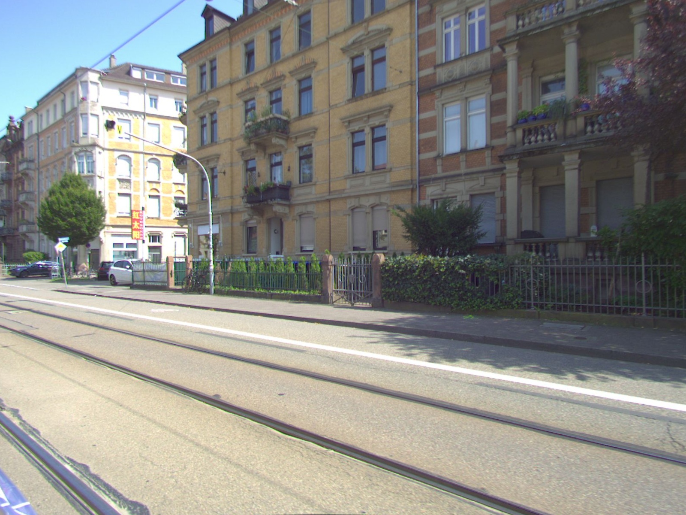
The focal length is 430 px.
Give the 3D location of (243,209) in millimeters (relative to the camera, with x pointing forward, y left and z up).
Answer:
(26178, 6163, 2893)

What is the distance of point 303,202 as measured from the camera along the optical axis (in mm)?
22768

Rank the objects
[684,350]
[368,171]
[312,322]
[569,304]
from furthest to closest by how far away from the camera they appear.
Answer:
[368,171] > [312,322] > [569,304] > [684,350]

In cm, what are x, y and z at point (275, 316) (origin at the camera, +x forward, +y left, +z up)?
(1177, 188, -157)

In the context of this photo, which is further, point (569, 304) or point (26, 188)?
point (26, 188)

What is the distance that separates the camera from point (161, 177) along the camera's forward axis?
45044 mm

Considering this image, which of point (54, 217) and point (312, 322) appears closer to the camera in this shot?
point (312, 322)

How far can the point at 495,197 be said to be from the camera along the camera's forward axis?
55.1 ft

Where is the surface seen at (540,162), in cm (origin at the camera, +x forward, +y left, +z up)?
(1445, -653, 307)

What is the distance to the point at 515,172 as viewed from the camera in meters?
14.2

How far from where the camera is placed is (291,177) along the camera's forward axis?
23456mm

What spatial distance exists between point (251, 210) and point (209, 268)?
731 centimetres

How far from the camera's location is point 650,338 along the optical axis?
7.79 metres

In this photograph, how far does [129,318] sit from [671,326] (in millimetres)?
12105

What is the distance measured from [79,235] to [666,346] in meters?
40.3

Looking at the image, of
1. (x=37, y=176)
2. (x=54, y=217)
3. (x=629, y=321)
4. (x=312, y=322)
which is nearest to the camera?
(x=629, y=321)

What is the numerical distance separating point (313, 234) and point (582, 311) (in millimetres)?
14895

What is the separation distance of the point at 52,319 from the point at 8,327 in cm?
123

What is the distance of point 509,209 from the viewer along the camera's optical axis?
14.3 meters

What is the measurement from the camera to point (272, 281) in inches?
636

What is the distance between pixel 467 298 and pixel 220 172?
20.8 meters

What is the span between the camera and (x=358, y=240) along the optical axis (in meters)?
20.7

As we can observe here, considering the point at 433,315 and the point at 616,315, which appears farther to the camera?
the point at 433,315
